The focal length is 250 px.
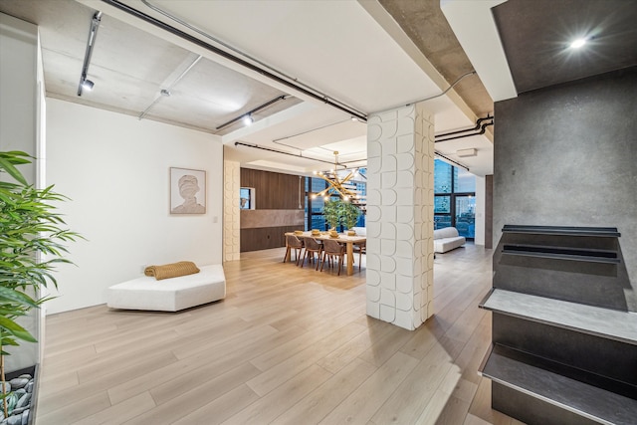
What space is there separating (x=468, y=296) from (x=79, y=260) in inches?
231

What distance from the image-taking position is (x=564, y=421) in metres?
1.56

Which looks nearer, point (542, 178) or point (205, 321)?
point (542, 178)

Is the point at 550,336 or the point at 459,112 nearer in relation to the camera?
the point at 550,336

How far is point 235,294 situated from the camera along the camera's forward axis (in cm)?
413

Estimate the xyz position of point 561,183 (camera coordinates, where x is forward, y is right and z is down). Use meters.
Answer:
(1.80, 1.74, -0.21)

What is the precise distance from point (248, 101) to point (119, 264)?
3145 millimetres

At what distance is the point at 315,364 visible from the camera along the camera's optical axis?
229 centimetres

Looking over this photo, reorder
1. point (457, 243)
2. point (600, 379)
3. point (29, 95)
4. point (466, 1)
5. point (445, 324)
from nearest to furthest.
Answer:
1. point (466, 1)
2. point (600, 379)
3. point (29, 95)
4. point (445, 324)
5. point (457, 243)

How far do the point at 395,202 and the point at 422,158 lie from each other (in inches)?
24.3

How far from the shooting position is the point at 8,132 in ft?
6.35

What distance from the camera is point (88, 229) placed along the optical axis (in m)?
3.60

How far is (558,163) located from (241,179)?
7613 mm

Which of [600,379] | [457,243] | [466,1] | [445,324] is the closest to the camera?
[466,1]

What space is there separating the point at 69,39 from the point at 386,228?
372cm

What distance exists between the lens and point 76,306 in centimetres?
348

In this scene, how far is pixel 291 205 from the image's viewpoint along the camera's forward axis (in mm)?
9664

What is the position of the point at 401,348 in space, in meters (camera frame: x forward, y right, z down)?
(2.55, 0.84, 1.38)

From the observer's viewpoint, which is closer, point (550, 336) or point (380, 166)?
point (550, 336)

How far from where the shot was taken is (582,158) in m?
1.73

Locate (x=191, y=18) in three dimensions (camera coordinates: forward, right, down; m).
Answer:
(1.65, -0.83, -1.27)

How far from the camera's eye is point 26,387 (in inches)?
72.9

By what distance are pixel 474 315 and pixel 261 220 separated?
679cm
